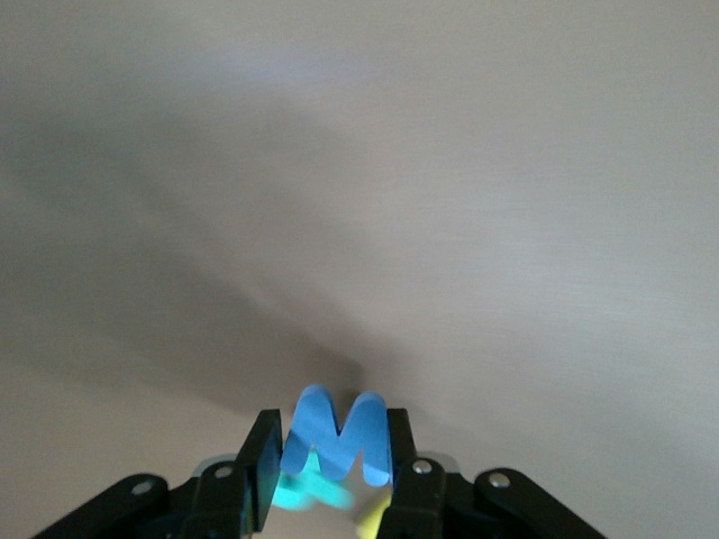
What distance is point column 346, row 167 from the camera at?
Maybe 7 inches.
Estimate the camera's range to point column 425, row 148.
It's roughly 7 inches from the lens.
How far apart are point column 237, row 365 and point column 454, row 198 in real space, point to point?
The distance is about 4 inches.
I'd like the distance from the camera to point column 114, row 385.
Estimated at 7 inches.
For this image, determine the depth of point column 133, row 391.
It's roughly 7 inches from the lens.
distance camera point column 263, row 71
I'd estimate 6 inches.
